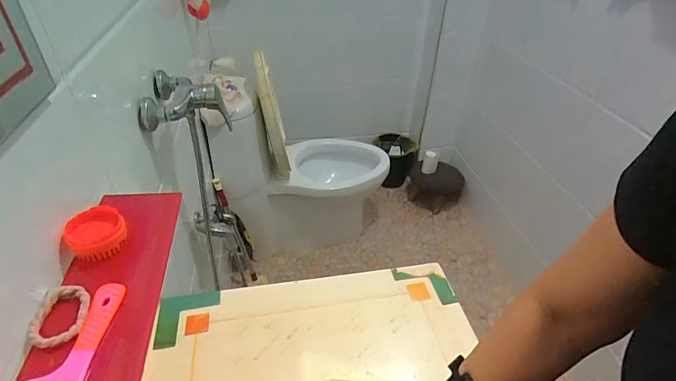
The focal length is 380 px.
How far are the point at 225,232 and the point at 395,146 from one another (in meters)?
1.269

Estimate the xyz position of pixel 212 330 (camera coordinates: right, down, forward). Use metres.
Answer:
(-0.203, 0.226, 0.620)

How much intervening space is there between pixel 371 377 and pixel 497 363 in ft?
0.739

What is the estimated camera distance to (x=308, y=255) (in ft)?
5.771

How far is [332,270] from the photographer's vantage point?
1.637m

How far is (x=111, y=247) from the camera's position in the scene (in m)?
0.425

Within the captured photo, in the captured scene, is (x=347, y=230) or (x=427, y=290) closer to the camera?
(x=427, y=290)

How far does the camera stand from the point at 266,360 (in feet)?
1.903

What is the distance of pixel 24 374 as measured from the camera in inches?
12.65

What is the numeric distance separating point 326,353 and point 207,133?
951 mm

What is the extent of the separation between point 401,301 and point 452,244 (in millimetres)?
1283

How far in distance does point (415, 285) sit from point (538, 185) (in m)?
0.740

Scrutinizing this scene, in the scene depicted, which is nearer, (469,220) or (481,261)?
(481,261)

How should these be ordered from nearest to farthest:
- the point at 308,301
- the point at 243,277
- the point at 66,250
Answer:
the point at 66,250, the point at 308,301, the point at 243,277

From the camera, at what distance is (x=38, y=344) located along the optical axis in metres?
0.338

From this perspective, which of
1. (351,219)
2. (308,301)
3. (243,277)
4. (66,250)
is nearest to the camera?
(66,250)

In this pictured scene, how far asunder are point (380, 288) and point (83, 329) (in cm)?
46.0

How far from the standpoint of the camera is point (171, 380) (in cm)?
55.8

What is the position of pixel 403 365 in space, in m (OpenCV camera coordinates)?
(0.098, 0.262, 0.575)

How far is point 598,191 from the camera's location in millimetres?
1134

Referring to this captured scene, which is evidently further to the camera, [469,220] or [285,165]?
[469,220]

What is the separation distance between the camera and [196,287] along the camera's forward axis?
1.216 m

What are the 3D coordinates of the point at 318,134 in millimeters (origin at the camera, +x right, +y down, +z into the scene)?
(-148, -426, 2935)
